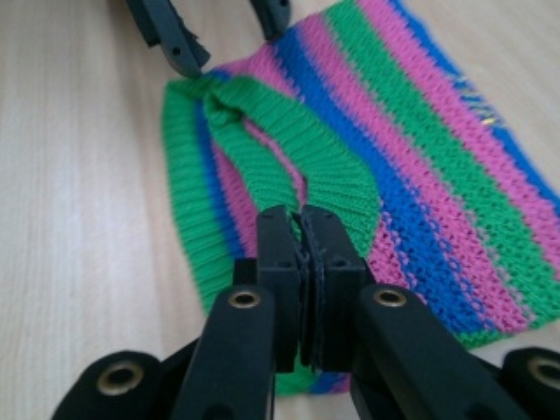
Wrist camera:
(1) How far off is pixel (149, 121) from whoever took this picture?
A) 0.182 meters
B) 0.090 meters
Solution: A) 0.182 meters
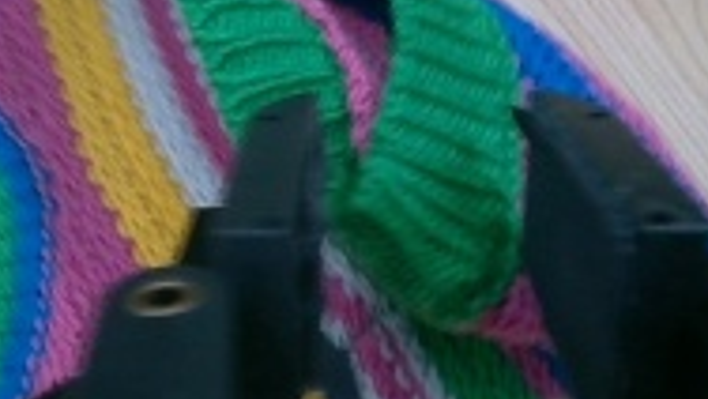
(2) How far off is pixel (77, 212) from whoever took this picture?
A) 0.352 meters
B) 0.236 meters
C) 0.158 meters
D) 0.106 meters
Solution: C) 0.158 meters
